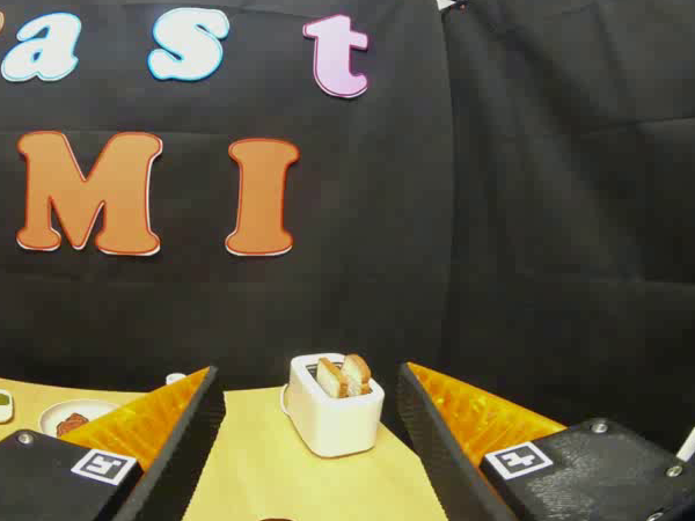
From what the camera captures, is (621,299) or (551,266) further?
(551,266)

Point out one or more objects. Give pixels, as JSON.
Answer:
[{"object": "wooden table", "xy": [302, 489]}]

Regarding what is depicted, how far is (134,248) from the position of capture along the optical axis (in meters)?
0.749

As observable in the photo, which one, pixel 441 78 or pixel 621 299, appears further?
pixel 441 78

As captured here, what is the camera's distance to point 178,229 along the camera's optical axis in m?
0.787

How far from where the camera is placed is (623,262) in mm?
645

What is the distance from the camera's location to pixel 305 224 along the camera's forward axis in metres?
0.912

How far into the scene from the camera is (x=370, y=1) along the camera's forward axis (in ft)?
2.898

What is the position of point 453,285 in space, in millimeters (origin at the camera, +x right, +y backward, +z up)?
(319, -1091, -92)

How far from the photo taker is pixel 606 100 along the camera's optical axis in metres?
0.626

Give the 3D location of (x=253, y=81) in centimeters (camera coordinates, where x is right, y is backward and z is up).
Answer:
(-22.8, -79.3, 49.5)

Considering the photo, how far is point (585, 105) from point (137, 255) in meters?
1.138

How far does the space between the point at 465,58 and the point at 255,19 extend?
2.214 feet

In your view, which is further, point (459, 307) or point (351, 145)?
point (459, 307)

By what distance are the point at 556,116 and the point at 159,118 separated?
97.2cm

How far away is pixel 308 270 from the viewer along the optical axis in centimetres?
93.7

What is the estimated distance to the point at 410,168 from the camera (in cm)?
100.8

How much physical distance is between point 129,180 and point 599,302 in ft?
3.639
